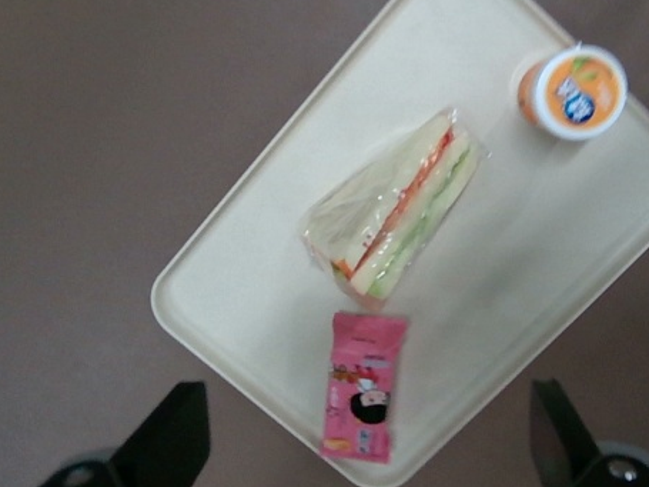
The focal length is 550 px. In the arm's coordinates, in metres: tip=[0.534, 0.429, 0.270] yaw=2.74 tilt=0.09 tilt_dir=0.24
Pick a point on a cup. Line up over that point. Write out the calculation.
Cup: at (572, 93)
Going straight down, the gripper lands at: (420, 209)
Error right in the picture ≈ 0.095 m
Error up in the picture ≈ 0.079 m
Picture right, in the arm's axes = (cos(yaw), sin(yaw)) = (cos(2.74), sin(2.74)) = (-0.920, 0.391)
Picture up, in the arm's axes = (-sin(yaw), cos(yaw)) = (-0.391, -0.920)
Move = error right · picture right + error up · picture up = 0.095 · (-0.920, 0.391) + 0.079 · (-0.391, -0.920) = (-0.118, -0.036) m
Target = tip + move = (0.534, 0.429) + (-0.118, -0.036) = (0.416, 0.393) m
Distance to move = √((-0.118)² + (-0.036)²) = 0.123 m
Lined up before the move (within 0.02 m)? 0.123 ≥ 0.02, so no
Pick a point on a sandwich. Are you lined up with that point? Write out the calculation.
Sandwich: at (394, 207)
Going straight down, the gripper lands at: (420, 209)
Error right in the picture ≈ -0.019 m
Error up in the picture ≈ 0.001 m
Picture right, in the arm's axes = (cos(yaw), sin(yaw)) = (cos(2.74), sin(2.74)) = (-0.920, 0.391)
Picture up, in the arm's axes = (-sin(yaw), cos(yaw)) = (-0.391, -0.920)
Move = error right · picture right + error up · picture up = -0.019 · (-0.920, 0.391) + 0.001 · (-0.391, -0.920) = (0.017, -0.008) m
Target = tip + move = (0.534, 0.429) + (0.017, -0.008) = (0.551, 0.421) m
Distance to move = √(0.017² + (-0.008)²) = 0.019 m
Lined up (within 0.02 m)? 0.019 < 0.02, so yes
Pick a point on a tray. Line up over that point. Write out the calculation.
Tray: at (231, 282)
Going straight down, the gripper lands at: (420, 209)
Error right in the picture ≈ -0.156 m
Error up in the picture ≈ -0.065 m
Picture right, in the arm's axes = (cos(yaw), sin(yaw)) = (cos(2.74), sin(2.74)) = (-0.920, 0.391)
Picture up, in the arm's axes = (-sin(yaw), cos(yaw)) = (-0.391, -0.920)
Move = error right · picture right + error up · picture up = -0.156 · (-0.920, 0.391) + (-0.065) · (-0.391, -0.920) = (0.169, -0.001) m
Target = tip + move = (0.534, 0.429) + (0.169, -0.001) = (0.703, 0.428) m
Distance to move = √(0.169² + (-0.001)²) = 0.169 m
Lined up before the move (within 0.02 m)? 0.169 ≥ 0.02, so no
